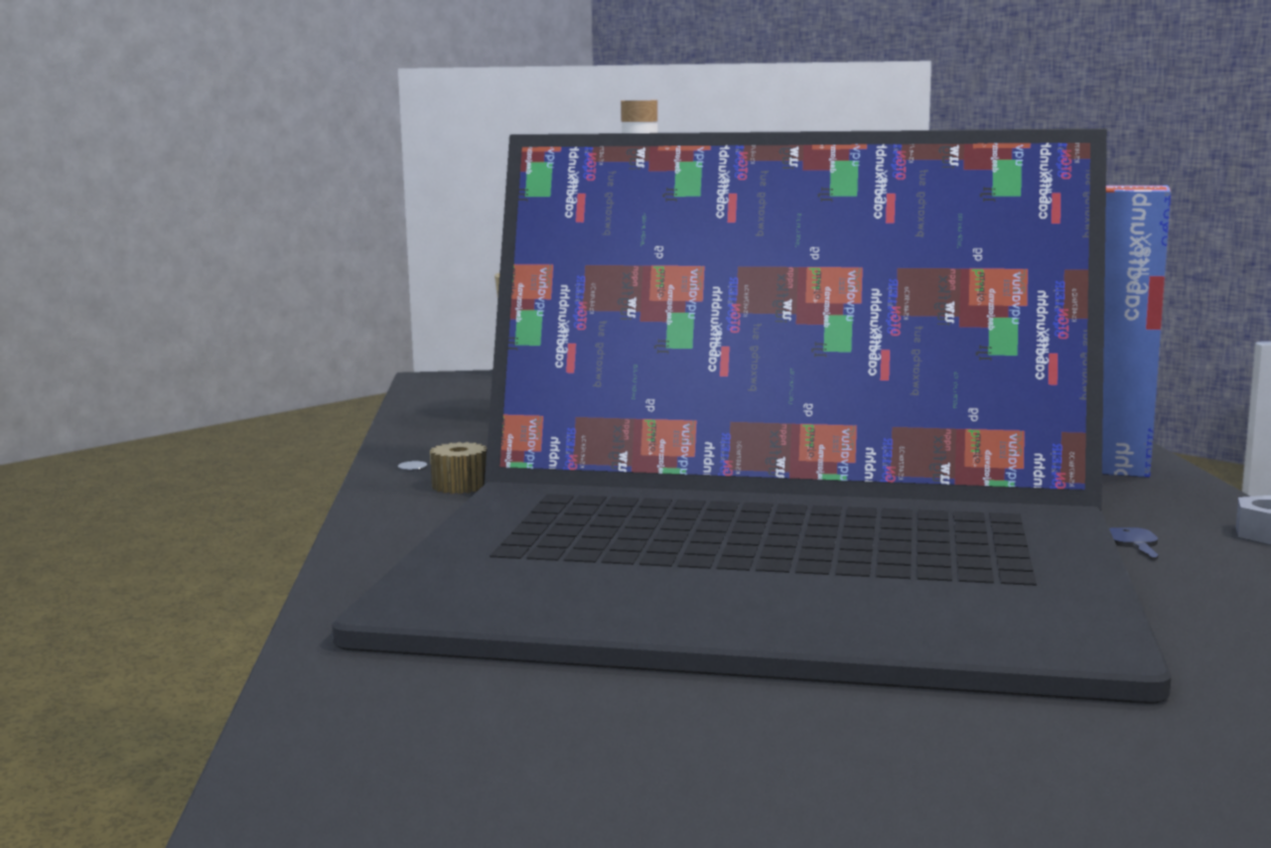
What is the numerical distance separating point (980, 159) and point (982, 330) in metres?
0.100

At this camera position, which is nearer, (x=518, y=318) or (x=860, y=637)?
(x=860, y=637)

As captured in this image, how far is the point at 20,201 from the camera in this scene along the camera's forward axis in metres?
4.052

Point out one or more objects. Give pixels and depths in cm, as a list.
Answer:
- key [1136, 539]: 73.3 cm
- gear [458, 468]: 84.3 cm

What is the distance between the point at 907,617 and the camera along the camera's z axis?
605 millimetres

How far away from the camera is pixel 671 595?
63.6cm

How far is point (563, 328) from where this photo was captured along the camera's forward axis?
2.729ft

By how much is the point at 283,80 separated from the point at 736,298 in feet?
13.454

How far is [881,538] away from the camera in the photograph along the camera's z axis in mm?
709

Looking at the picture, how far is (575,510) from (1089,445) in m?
0.286

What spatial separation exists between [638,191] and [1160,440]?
360.9 cm

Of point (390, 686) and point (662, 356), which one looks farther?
point (662, 356)

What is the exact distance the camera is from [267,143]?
4578 mm

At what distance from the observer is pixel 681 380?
2.670ft

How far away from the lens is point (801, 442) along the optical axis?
79.5cm

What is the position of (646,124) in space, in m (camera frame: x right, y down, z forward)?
(0.009, -0.239, 1.110)

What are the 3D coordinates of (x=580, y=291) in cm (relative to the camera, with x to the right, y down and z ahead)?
(-3.3, -8.0, 83.3)

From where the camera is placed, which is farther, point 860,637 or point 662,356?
point 662,356
